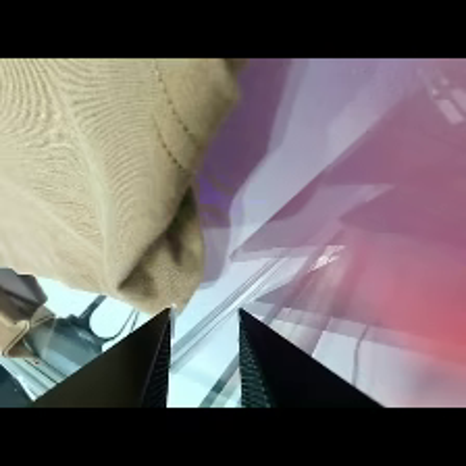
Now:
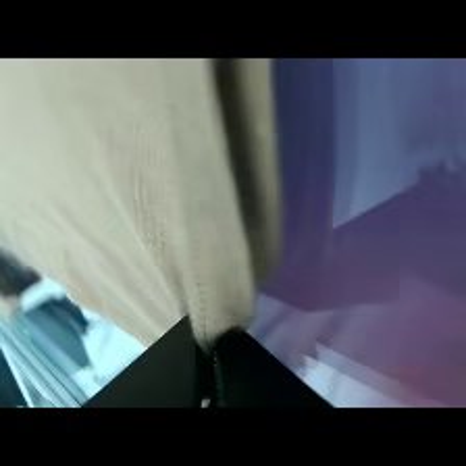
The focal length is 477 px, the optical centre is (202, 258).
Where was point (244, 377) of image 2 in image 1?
on the gripper
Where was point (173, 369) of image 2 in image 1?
on the gripper
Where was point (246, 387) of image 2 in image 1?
on the gripper
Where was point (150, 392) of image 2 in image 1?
on the gripper
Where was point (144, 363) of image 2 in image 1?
on the gripper
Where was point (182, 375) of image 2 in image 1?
on the gripper
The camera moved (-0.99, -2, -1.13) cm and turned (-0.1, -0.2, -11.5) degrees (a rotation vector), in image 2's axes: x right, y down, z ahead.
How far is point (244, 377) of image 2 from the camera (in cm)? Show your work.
In image 1: it moves with the camera, so can't triangulate
Estimated depth ≈ 11.4 cm
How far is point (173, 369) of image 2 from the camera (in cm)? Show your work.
In image 1: it moves with the camera, so can't triangulate
Estimated depth ≈ 11.9 cm
